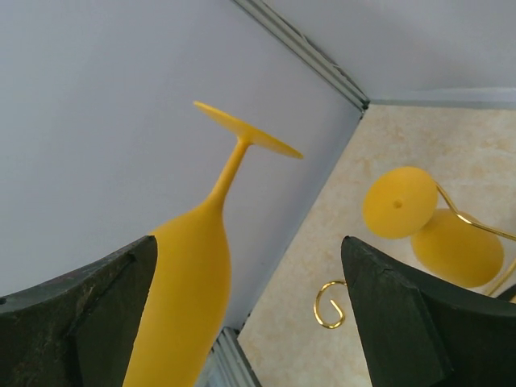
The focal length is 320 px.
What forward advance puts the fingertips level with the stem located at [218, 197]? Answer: Close to 2.1 inches.
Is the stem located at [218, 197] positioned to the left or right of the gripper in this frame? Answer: Going by the photo, left.
